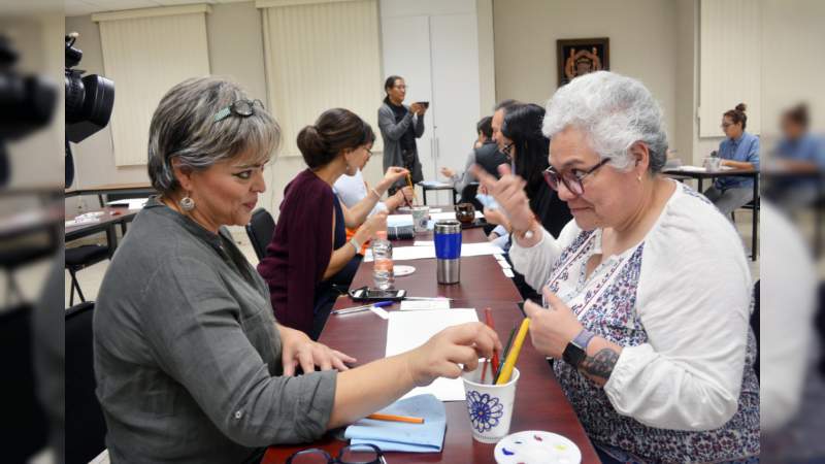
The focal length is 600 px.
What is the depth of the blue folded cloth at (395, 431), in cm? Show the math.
Endpoints: (345, 429), (446, 429)
True size ≈ 16.7 cm
Apparent size = 446 - 345 = 101 px
Depth = focal length · true size / apparent size = 600 · 16.7 / 101 = 99.2 cm
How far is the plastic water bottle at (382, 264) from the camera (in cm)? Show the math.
Endpoints: (380, 230), (385, 291)
True size ≈ 19.1 cm
Apparent size = √((385 - 380)² + (291 - 230)²) = 61 px
Depth = focal length · true size / apparent size = 600 · 19.1 / 61 = 187.9 cm
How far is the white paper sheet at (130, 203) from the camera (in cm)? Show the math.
Endpoints: (106, 204), (146, 202)
True size ≈ 34.5 cm
Apparent size = √((146 - 106)² + (204 - 202)²) = 40 px
Depth = focal length · true size / apparent size = 600 · 34.5 / 40 = 517.5 cm
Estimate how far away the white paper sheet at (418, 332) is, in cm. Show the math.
Endpoints: (387, 320), (478, 320)
True size ≈ 23.3 cm
Apparent size = 478 - 387 = 91 px
Depth = focal length · true size / apparent size = 600 · 23.3 / 91 = 153.6 cm
